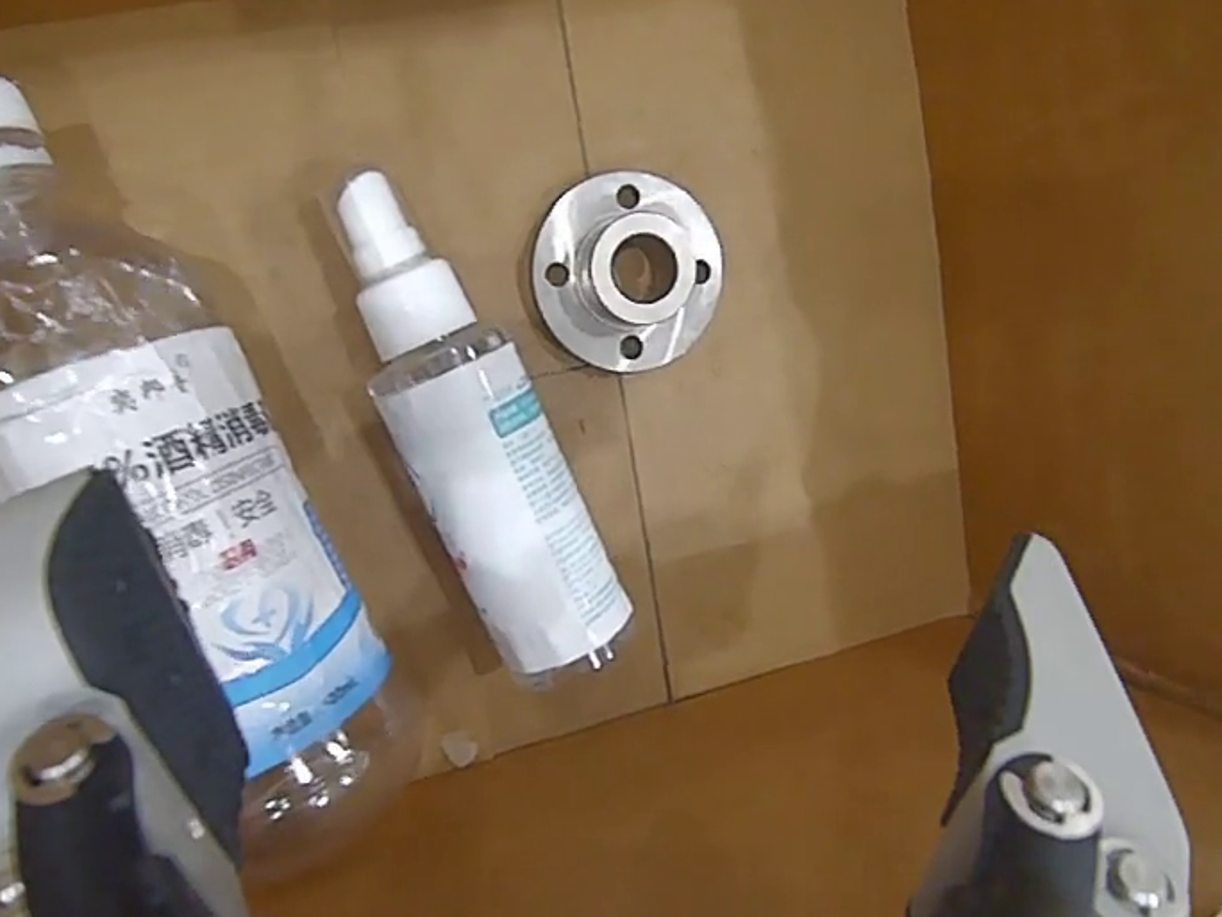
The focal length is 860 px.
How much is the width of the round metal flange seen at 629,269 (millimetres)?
57 millimetres
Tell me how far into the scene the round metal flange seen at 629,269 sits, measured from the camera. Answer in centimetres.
25.2 centimetres
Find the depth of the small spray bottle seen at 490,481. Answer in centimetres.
21.4 centimetres
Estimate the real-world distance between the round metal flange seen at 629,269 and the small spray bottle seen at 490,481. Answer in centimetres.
8.3 centimetres
